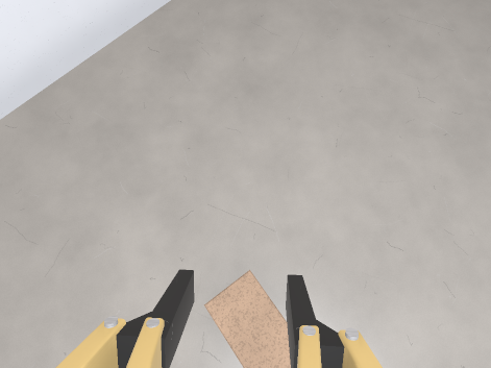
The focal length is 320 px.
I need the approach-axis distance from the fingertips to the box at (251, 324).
54 mm
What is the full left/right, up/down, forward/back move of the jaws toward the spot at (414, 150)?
Right: 154 mm, up: 43 mm, forward: 170 mm
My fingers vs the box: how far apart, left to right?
Right: 3 mm
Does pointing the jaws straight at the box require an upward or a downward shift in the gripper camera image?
Down
